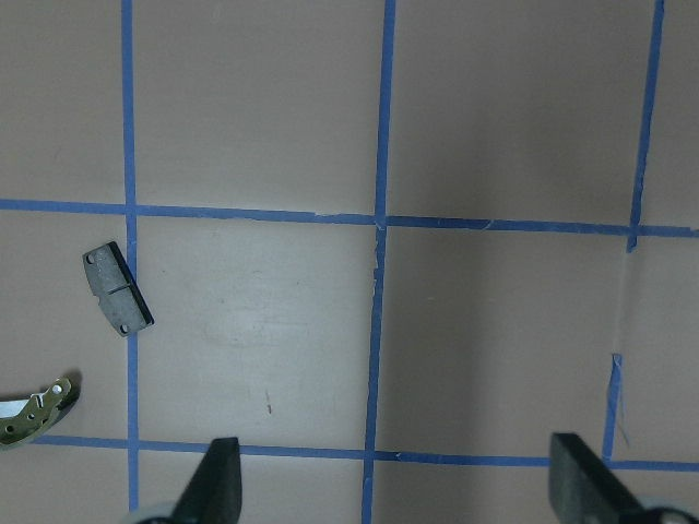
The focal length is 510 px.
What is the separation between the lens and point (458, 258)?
49.1 centimetres

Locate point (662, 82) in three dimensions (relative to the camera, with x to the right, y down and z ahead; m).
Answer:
(0.287, -0.169, 0.467)

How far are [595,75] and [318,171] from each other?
0.272m

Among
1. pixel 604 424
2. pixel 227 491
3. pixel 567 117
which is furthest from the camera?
pixel 604 424

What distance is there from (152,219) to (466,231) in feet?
0.994

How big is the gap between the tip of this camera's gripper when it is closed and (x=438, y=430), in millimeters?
378

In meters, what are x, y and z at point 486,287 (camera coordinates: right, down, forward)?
(0.131, 0.023, 0.494)

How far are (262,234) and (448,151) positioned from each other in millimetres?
194

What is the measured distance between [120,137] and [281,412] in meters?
0.309

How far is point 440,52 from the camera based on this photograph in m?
0.466

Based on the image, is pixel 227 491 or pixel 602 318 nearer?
pixel 227 491

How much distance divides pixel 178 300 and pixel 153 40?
245 millimetres

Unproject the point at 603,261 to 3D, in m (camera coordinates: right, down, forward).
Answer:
(0.243, -0.003, 0.490)

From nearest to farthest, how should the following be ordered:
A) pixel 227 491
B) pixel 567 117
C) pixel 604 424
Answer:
pixel 227 491 → pixel 567 117 → pixel 604 424

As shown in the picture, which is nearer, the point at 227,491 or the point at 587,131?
the point at 227,491

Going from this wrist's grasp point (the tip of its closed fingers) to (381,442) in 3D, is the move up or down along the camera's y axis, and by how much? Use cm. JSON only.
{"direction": "down", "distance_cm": 12.4}

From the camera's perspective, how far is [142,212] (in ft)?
1.598

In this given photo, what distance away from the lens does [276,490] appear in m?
0.523

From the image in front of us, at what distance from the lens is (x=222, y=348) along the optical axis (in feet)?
1.656

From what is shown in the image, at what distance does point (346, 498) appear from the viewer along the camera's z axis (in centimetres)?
52.3

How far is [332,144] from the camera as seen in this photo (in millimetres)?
478

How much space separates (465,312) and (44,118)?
1.454 feet

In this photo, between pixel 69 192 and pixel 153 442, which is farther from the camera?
pixel 153 442

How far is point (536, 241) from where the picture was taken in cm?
48.8

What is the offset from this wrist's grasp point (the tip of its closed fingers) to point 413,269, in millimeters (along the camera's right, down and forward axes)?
(47, -53, 332)

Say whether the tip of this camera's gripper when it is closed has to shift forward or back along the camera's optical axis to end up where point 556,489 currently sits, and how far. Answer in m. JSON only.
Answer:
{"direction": "back", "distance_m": 0.020}

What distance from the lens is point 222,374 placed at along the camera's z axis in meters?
0.508
